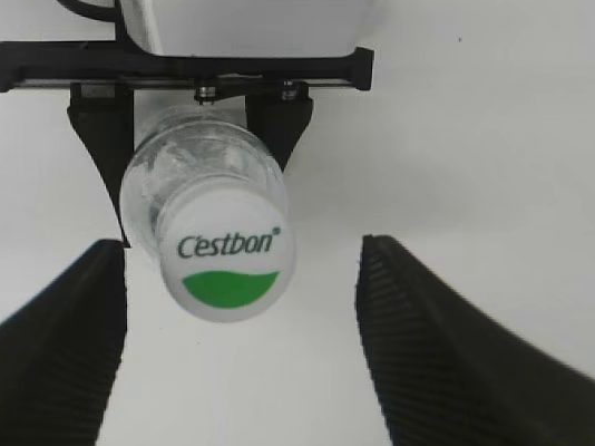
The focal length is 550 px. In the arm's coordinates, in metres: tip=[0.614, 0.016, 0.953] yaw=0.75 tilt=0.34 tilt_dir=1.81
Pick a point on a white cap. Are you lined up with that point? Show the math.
White cap: at (230, 258)
Where the gripper would land: (236, 262)
Gap right in the image ≈ -0.001 m
Gap up in the image ≈ 0.001 m
Image right, in the arm's axes = (cos(yaw), sin(yaw)) = (cos(0.75), sin(0.75)) = (0.732, 0.682)
Image up, in the arm's axes = (-sin(yaw), cos(yaw)) = (-0.682, 0.732)
Move = gap right * image right + gap up * image up = -0.001 * (0.732, 0.682) + 0.001 * (-0.682, 0.732) = (-0.001, 0.000) m
Target = tip + move = (0.614, 0.016) + (-0.001, 0.000) = (0.613, 0.016) m
Length of the move = sqrt((-0.001)^2 + 0.000^2) = 0.001 m
Lined up (within 0.02 m)? 0.001 < 0.02, so yes
